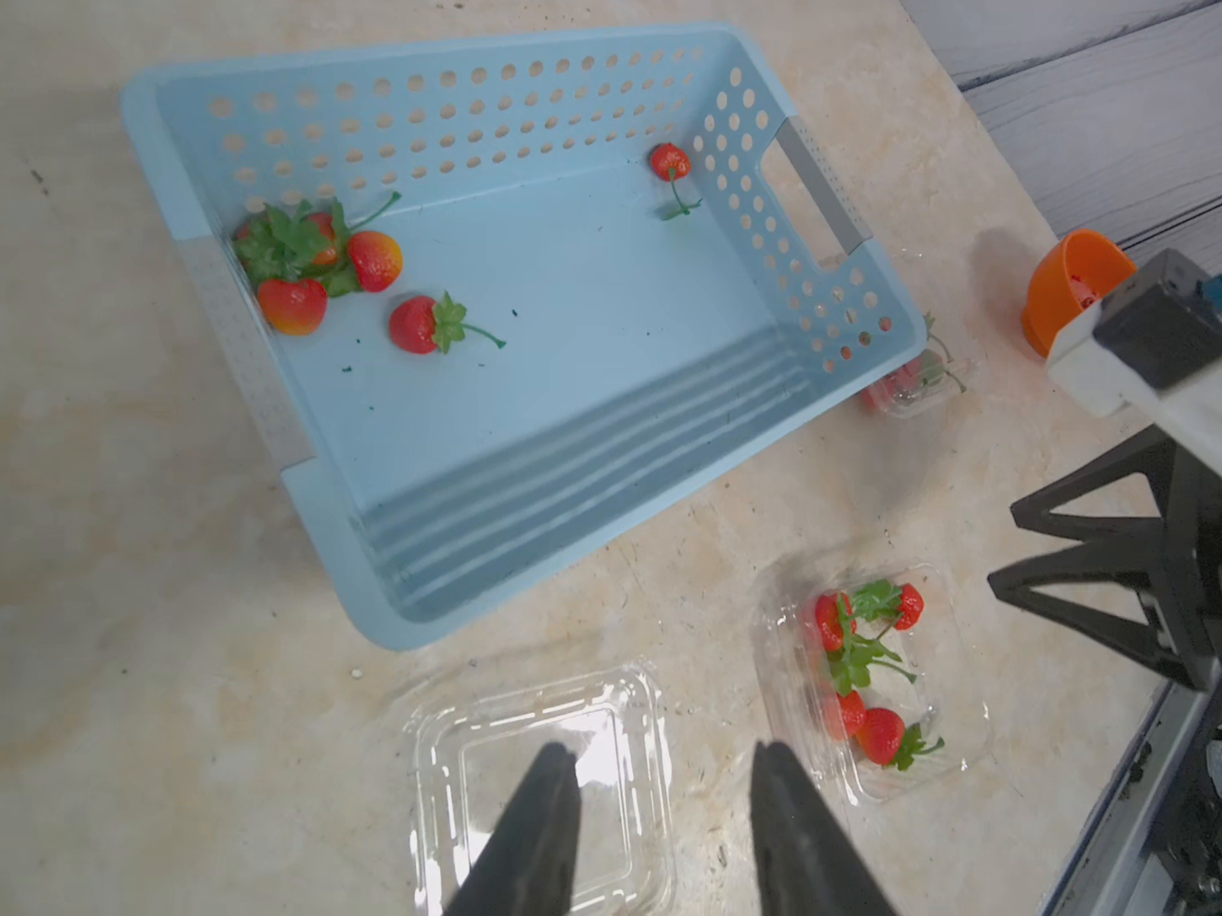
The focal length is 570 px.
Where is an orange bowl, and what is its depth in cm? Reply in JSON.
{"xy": [1065, 291], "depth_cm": 42.4}
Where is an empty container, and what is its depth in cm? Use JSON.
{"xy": [604, 799], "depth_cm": 24.6}
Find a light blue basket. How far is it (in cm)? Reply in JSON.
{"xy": [522, 53], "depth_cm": 25.9}
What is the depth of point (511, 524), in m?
0.266
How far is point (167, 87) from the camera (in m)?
0.192
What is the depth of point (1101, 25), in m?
0.520
